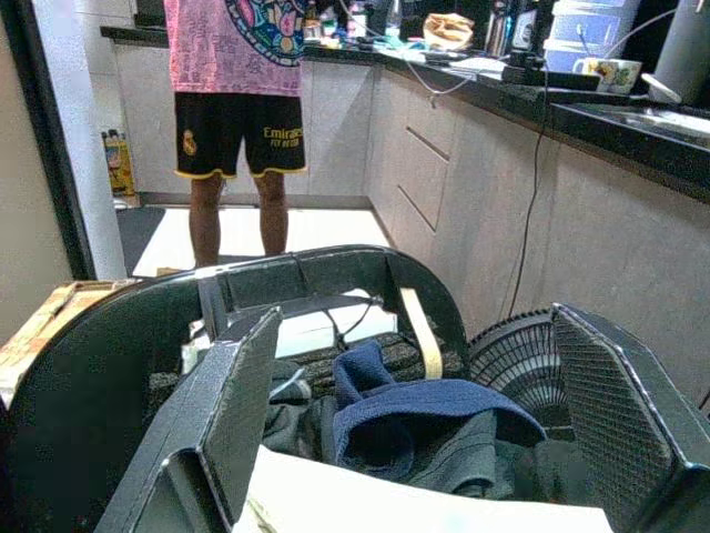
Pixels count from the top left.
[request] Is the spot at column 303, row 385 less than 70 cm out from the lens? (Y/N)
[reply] Y
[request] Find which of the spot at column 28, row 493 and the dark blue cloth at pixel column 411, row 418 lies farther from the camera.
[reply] The spot at column 28, row 493
